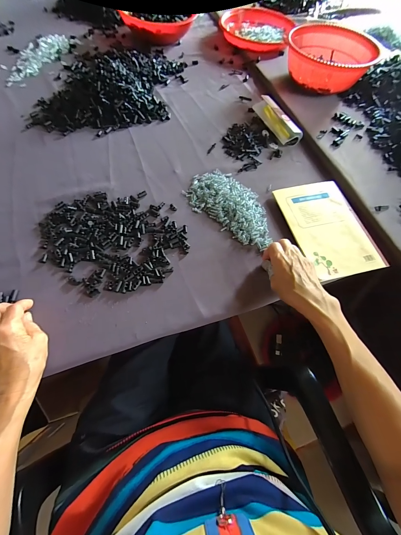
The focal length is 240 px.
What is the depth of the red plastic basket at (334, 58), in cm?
63.8
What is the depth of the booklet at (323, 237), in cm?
44.5
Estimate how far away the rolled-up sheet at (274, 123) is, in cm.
57.2
